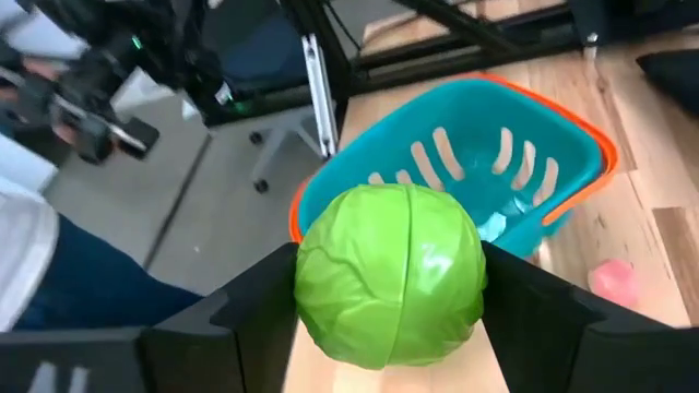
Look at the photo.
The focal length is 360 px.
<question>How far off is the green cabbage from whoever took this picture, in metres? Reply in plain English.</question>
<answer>The green cabbage appears at a camera distance of 0.082 m.</answer>
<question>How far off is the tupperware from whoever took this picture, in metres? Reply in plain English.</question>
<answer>The tupperware appears at a camera distance of 0.261 m.</answer>
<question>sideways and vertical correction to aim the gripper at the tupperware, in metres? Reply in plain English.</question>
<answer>To face the tupperware head-on, the hand should translate 0.148 m to the right and 0.010 m up.</answer>
